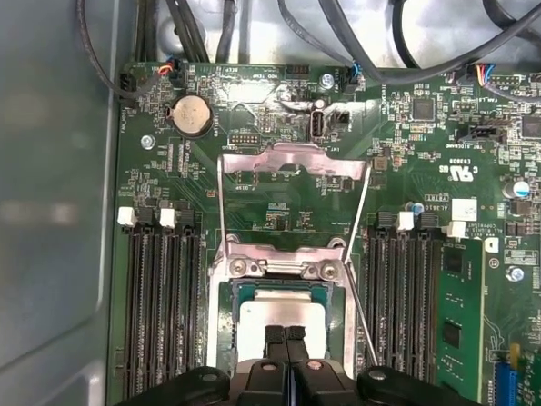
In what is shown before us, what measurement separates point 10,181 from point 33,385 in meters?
0.08

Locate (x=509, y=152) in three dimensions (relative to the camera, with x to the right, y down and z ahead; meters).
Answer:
(0.127, -0.027, 0.192)

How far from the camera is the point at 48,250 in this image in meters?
0.14

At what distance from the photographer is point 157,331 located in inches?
7.29

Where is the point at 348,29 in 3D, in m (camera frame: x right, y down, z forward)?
(0.032, -0.072, 0.149)

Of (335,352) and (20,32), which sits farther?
(335,352)

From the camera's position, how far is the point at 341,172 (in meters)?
0.15

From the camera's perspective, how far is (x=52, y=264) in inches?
5.56

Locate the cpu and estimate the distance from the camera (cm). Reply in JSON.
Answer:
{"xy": [266, 306], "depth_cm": 17.7}

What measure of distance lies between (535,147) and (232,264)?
0.562ft

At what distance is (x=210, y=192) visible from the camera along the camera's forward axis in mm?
191

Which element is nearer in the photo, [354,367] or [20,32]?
[20,32]

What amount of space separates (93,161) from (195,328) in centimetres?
9.8

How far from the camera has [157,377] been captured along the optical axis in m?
0.18

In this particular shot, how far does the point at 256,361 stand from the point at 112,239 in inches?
4.29

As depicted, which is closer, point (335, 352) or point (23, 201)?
point (23, 201)

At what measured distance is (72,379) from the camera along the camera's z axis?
15.9 centimetres

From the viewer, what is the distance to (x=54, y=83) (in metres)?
0.14
